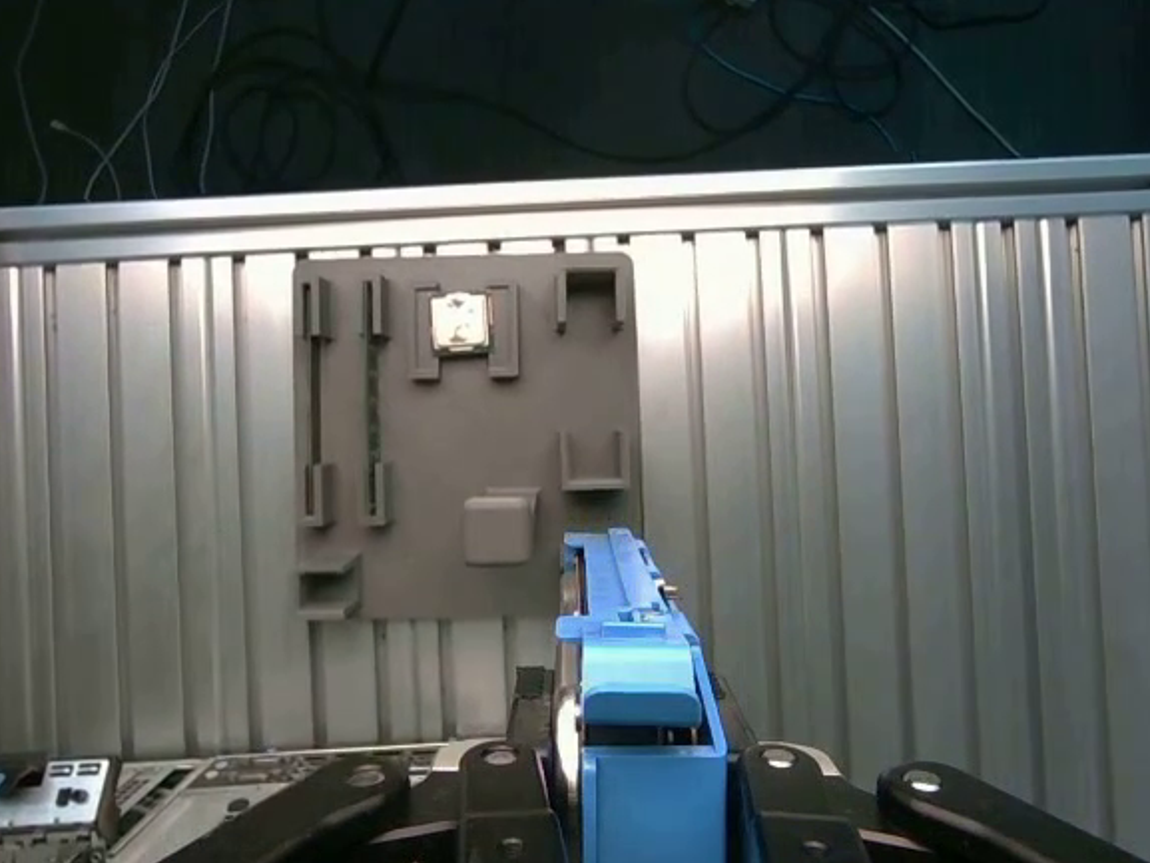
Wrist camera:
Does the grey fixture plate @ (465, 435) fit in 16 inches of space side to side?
Yes.

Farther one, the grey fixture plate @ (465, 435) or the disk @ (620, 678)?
The grey fixture plate.

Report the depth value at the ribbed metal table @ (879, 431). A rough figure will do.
19 inches.

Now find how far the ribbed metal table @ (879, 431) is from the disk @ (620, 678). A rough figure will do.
16 inches.

